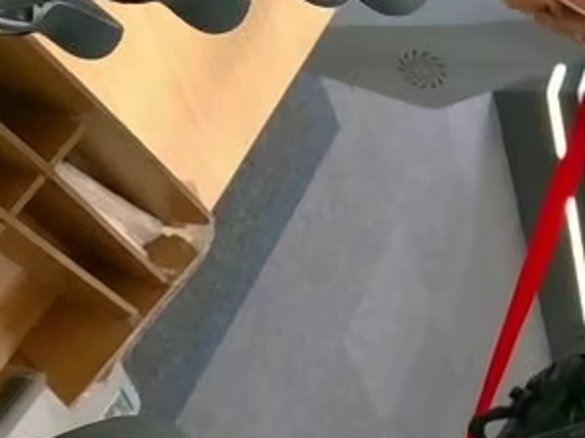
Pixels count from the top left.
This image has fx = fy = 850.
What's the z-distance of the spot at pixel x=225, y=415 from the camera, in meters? Depth: 1.66 meters.
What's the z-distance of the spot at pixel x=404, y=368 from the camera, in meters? Depth: 2.41 meters.
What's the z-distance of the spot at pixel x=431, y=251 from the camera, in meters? Depth: 2.52 meters.
